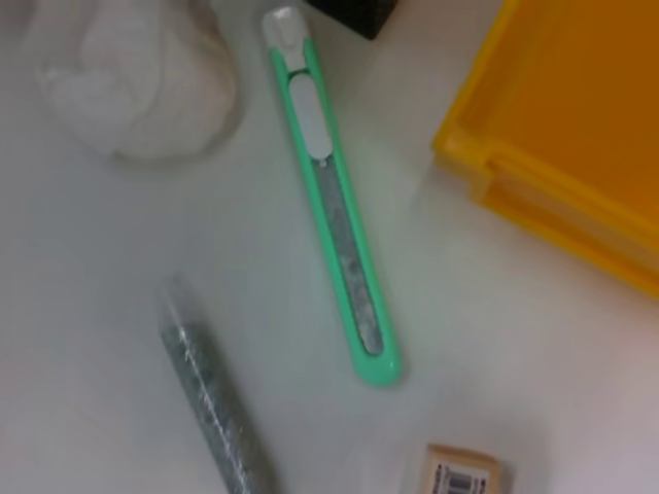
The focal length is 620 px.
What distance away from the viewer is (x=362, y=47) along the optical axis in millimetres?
218

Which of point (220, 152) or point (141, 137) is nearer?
point (141, 137)

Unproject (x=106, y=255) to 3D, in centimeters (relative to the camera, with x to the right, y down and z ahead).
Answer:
(-7.8, 0.2, 21.3)

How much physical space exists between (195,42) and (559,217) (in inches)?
4.52

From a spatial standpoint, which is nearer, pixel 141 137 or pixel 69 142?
pixel 141 137

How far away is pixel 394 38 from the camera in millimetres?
218

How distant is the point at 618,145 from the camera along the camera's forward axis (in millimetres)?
206

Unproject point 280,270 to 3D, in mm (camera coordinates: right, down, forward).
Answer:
(-19, 7, 211)

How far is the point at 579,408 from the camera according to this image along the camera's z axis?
0.666ft

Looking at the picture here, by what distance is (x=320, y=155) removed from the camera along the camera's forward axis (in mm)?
205

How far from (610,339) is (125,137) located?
0.543 feet

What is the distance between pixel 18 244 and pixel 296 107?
106 millimetres

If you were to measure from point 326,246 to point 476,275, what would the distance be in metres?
0.051

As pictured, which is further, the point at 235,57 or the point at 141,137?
the point at 235,57

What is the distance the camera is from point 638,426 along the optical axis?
0.202 meters

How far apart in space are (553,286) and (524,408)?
41 mm

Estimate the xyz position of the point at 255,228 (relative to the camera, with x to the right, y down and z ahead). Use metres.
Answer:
(-0.028, -0.007, 0.213)

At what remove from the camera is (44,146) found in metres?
0.218

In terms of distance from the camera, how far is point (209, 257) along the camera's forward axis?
0.212 m

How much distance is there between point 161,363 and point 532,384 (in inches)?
4.82

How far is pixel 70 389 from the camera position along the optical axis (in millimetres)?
209
